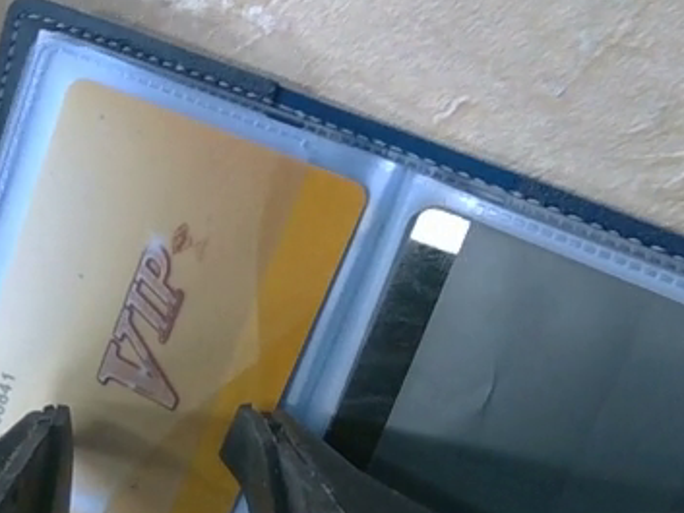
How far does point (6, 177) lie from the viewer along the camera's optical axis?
0.487ft

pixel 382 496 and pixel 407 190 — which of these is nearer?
pixel 382 496

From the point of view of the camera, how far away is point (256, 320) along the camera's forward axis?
0.492 ft

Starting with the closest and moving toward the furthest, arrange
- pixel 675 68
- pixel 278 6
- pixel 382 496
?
pixel 382 496 → pixel 675 68 → pixel 278 6

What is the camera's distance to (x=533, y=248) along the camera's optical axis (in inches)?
5.53

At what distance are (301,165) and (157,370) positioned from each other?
0.149 feet

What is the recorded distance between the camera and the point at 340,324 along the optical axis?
0.489 feet

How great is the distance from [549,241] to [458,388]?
28 millimetres

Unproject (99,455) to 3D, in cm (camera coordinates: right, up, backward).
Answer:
(-4.5, -3.8, -15.3)

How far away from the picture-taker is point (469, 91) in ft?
0.477

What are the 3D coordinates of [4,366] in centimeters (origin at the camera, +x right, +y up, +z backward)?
(-6.4, -2.1, -15.1)

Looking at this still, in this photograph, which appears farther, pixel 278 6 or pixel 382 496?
pixel 278 6

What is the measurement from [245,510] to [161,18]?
0.096 meters

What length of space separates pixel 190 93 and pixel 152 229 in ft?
0.083

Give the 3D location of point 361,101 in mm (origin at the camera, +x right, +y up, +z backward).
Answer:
(3, 27, -151)

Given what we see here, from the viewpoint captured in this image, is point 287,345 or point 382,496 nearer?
point 382,496

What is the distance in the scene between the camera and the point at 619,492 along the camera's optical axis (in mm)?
138

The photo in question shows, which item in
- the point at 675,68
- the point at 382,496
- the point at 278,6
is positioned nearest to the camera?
the point at 382,496

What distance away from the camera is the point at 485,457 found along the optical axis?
14.3 centimetres

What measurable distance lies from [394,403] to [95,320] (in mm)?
55

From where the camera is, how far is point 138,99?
0.479ft

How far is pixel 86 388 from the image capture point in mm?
152
